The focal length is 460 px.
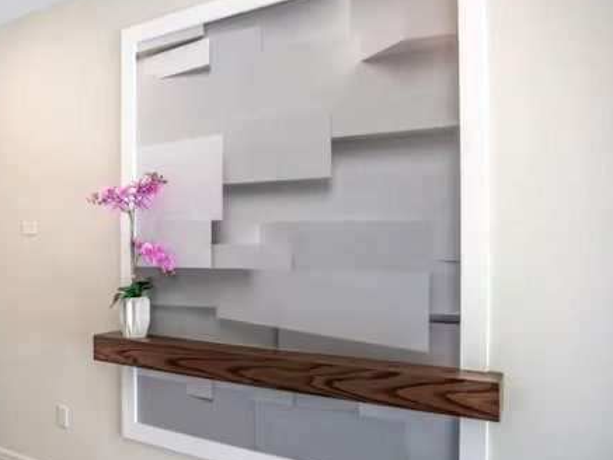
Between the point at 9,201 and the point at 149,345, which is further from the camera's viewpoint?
the point at 9,201

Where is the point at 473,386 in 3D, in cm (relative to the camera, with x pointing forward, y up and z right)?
(145, -47, 50)

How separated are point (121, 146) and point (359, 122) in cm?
119

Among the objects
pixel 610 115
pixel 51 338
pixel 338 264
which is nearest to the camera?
pixel 610 115

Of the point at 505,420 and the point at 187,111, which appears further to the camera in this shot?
the point at 187,111

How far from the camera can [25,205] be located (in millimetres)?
2539

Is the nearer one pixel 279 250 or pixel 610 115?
pixel 610 115

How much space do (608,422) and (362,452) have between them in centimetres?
77

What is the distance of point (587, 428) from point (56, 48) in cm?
292

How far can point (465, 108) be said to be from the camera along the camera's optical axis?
1.59 m

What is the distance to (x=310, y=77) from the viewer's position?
1823mm

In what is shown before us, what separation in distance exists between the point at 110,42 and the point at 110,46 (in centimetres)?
2

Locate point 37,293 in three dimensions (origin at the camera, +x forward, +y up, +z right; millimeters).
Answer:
(2484, -363, -1536)

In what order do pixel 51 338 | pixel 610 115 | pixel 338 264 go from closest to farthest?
pixel 610 115 < pixel 338 264 < pixel 51 338

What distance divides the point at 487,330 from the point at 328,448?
0.74 meters

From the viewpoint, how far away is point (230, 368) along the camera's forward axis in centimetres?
175

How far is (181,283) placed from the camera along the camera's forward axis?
2064 millimetres

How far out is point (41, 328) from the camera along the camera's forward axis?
2468mm

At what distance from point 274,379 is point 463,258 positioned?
2.56 feet

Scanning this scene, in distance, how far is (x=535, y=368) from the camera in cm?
155

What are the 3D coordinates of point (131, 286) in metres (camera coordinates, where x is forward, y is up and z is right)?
(2.02, -0.26, -0.80)

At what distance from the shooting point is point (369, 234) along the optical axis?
5.65ft

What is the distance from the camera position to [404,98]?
5.50 feet
